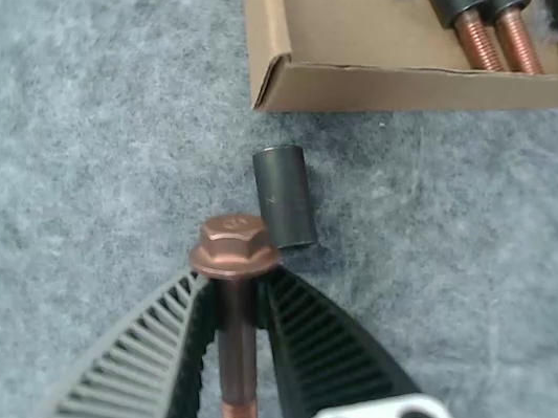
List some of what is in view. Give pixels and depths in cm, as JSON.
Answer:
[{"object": "copper bolt", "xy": [235, 249], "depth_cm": 12.0}]

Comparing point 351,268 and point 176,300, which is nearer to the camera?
point 176,300

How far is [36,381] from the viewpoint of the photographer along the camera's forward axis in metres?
0.15

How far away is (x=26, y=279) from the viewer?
0.15m

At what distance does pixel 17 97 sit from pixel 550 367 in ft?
0.71

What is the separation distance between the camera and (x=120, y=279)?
158 millimetres

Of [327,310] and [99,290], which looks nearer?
[327,310]

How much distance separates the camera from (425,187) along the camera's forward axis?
0.18m

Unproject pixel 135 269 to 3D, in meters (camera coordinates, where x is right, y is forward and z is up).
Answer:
(-0.048, 0.159, -0.020)

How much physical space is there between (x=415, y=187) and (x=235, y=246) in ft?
0.29

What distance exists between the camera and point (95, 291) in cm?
15.6

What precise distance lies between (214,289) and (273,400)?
0.188 ft

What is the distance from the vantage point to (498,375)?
17.3 cm

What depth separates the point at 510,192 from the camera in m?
0.18

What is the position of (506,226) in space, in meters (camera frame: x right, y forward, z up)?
(0.086, 0.182, -0.007)

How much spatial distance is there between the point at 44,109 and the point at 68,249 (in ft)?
0.17

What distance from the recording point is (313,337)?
0.335 feet
